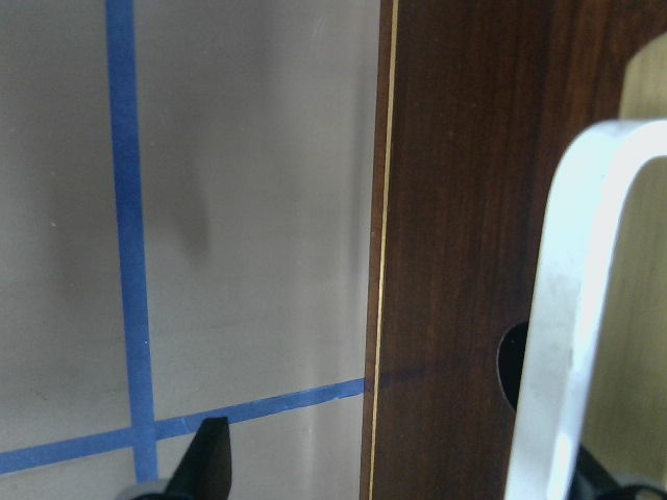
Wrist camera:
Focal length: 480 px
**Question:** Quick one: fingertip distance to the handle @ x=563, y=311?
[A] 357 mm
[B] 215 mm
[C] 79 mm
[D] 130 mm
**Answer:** C

